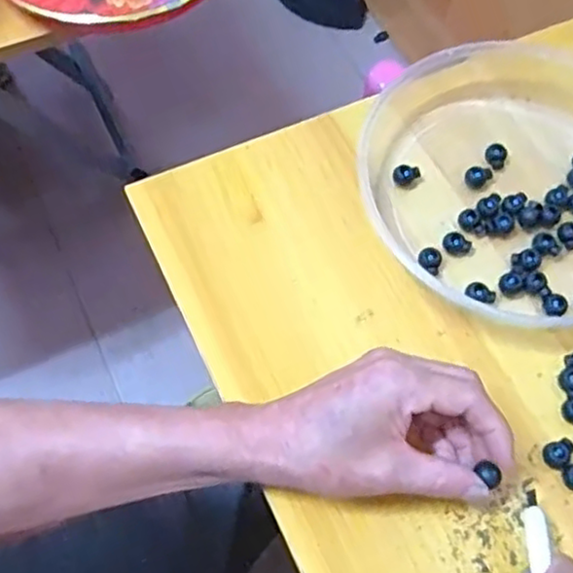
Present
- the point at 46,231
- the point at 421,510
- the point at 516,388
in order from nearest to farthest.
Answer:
the point at 421,510 < the point at 516,388 < the point at 46,231

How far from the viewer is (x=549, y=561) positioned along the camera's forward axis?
0.349 metres

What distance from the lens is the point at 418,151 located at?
0.514 metres

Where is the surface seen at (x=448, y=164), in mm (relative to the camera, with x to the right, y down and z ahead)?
(121, -90, 507)

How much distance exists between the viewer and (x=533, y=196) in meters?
0.494

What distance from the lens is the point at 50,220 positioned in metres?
1.073

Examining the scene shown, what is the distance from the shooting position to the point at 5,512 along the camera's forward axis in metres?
0.351

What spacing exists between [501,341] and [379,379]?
0.139 metres

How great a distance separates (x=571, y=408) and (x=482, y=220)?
5.52 inches

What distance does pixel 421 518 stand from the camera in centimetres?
39.1

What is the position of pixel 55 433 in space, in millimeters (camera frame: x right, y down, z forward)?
(-122, 78, 356)

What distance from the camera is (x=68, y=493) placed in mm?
359

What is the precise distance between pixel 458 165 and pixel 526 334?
0.453 feet

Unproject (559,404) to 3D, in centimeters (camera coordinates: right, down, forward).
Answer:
(17.2, 7.4, 42.4)

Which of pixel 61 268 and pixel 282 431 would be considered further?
pixel 61 268

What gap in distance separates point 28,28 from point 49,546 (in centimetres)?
40.9

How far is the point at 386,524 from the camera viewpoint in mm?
389

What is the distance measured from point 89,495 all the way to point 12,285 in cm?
75.6

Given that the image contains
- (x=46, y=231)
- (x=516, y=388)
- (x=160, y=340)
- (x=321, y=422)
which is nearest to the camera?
(x=321, y=422)

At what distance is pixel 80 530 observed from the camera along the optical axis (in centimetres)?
51.6

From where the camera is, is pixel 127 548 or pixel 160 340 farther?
pixel 160 340

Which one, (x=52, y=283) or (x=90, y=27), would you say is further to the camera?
(x=52, y=283)

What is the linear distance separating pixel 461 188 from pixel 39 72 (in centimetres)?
80.1
